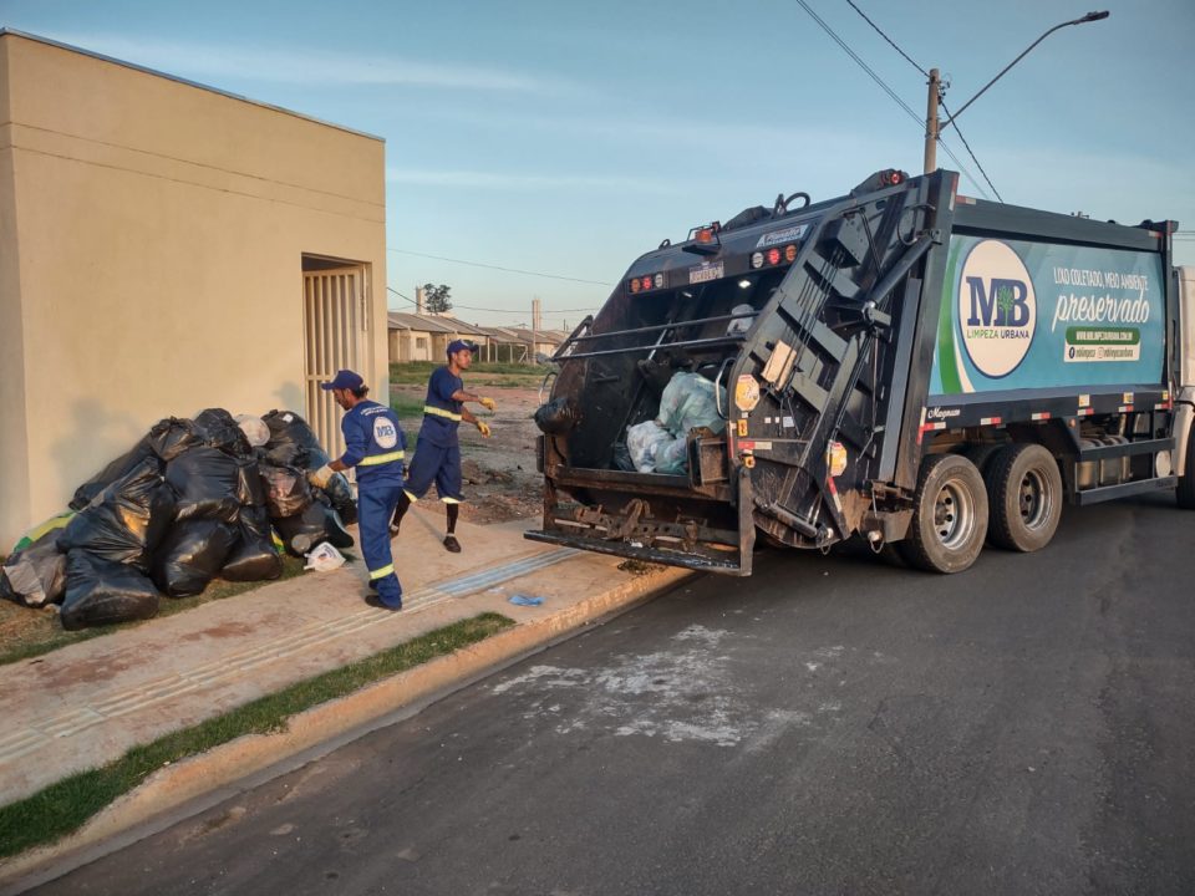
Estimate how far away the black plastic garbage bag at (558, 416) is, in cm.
681.2
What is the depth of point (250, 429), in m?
6.93
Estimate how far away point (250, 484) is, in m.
6.29
